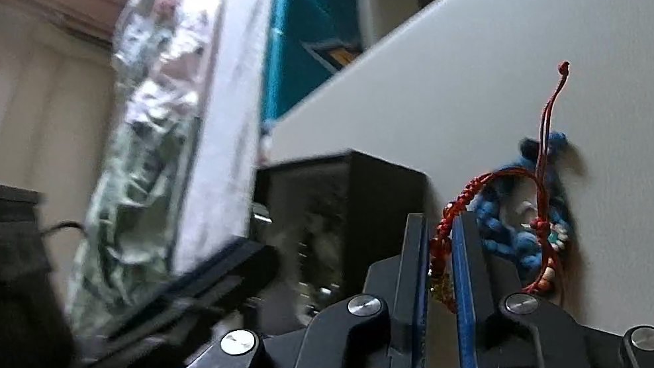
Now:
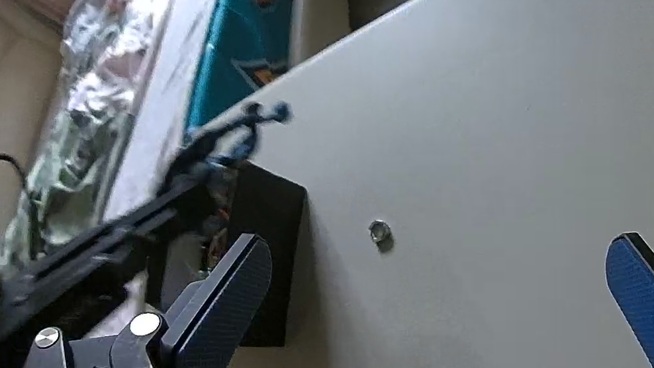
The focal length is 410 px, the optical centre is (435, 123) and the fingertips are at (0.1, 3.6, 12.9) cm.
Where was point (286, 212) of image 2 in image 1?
[404, 203]
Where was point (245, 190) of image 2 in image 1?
[359, 182]
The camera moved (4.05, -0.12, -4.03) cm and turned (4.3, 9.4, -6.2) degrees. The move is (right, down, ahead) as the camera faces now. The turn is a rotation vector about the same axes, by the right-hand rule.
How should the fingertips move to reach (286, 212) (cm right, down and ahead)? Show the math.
Match in image 1: (404, 203)
Lens distortion: too large to triangulate
Estimated depth ≈ 25.4 cm
Right of the camera ≈ -9.8 cm
Down from the camera ≈ 5.9 cm
Offset = (right, down, depth) − fingertips = (-9.8, 5.9, 25.4) − (0.1, 3.6, 12.9) = (-9.9, 2.3, 12.5) cm
Would closing now pinch that exact spot? no
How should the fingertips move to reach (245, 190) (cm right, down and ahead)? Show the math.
Match in image 1: (359, 182)
Lens distortion: too large to triangulate
Estimated depth ≈ 22.5 cm
Right of the camera ≈ -11.4 cm
Down from the camera ≈ 4.1 cm
Offset = (right, down, depth) − fingertips = (-11.4, 4.1, 22.5) − (0.1, 3.6, 12.9) = (-11.5, 0.5, 9.6) cm
Would closing now pinch that exact spot? no
